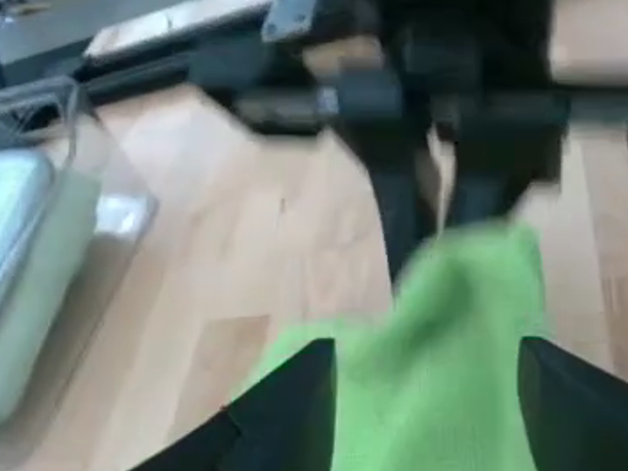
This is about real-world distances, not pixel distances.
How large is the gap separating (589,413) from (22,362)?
0.38 m

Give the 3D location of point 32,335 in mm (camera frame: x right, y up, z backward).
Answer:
(-179, -65, -384)

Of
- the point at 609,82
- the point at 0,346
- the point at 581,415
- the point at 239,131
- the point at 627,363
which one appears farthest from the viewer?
the point at 239,131

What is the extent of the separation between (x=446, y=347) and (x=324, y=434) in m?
0.08

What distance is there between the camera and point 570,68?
380 millimetres

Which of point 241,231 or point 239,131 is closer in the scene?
point 241,231

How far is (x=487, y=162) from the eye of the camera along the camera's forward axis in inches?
6.99

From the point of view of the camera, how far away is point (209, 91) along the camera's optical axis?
21.0 centimetres

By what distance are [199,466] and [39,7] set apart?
4424 millimetres

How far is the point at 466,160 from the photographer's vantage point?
179 mm

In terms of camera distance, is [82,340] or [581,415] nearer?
[581,415]

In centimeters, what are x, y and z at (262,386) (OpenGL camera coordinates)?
(-0.7, -2.2, -8.3)

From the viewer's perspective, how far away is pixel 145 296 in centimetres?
41.6

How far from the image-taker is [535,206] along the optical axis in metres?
0.32

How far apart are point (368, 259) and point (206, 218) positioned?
0.497 ft

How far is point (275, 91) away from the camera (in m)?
0.20

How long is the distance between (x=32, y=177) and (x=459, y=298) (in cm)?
34.5

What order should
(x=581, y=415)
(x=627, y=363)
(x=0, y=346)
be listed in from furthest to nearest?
(x=0, y=346) → (x=627, y=363) → (x=581, y=415)

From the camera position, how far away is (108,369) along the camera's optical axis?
0.39 meters

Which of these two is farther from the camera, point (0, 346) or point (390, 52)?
point (0, 346)

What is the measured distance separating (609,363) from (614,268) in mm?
54

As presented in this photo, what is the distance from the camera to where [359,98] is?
7.31 inches

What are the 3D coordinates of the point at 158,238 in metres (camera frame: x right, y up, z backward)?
(-0.118, -0.003, -0.456)
